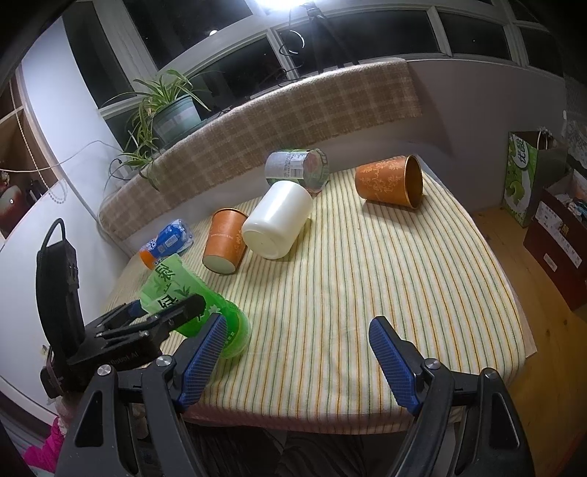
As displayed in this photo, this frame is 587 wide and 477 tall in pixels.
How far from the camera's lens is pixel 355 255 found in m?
0.266

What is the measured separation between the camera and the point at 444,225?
0.775ft

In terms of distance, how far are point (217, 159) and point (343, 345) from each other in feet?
1.399

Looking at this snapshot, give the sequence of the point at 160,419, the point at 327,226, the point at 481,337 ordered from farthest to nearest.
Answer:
the point at 327,226
the point at 481,337
the point at 160,419

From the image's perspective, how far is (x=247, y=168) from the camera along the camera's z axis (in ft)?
1.486

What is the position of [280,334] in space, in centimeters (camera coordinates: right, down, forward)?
(-1.6, 8.6, 23.3)

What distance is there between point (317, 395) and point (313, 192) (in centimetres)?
31.4

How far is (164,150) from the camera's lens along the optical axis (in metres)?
0.425

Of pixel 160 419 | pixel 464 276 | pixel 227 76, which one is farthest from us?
pixel 227 76

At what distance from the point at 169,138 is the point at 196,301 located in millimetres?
542

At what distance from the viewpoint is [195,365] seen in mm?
77

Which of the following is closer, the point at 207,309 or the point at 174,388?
the point at 174,388

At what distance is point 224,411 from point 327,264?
0.212 metres

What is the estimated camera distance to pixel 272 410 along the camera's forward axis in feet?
0.583

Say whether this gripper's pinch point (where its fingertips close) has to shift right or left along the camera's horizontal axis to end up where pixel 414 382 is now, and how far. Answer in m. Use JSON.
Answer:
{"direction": "right", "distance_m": 0.043}

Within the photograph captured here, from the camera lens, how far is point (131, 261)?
56.7 cm

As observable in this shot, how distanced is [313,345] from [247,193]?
386mm

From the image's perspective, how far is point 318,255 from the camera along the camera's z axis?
0.290 m

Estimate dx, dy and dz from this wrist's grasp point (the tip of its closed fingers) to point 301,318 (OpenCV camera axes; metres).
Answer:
(0.005, 0.032, 0.108)

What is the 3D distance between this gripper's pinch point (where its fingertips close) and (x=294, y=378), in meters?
0.103

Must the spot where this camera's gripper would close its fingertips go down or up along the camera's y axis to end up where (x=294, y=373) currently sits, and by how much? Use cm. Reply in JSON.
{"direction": "down", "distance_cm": 7.8}

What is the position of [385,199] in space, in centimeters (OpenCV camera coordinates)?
(12.2, -7.4, 28.4)

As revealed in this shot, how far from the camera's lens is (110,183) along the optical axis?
585 millimetres

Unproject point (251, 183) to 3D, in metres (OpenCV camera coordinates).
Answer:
(-0.096, -0.157, 0.477)

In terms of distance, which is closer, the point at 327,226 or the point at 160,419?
the point at 160,419

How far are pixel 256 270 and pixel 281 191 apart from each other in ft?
0.382
